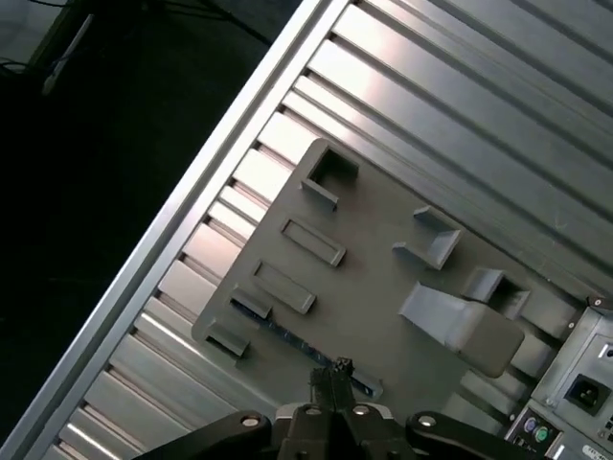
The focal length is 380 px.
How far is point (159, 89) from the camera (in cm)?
119.6
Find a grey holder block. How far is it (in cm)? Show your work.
Pixel: (266, 277)
Edge pixels: (255, 269), (310, 306)
Span in the image = √((310 − 255)² + (306 − 269)²) = 66 px
Real span ≈ 5.5 cm
Depth = focal length × real span ÷ span in the image = 380 × 5.5 ÷ 66 = 31.7 cm
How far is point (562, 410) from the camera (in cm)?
29.5
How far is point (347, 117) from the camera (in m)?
0.337
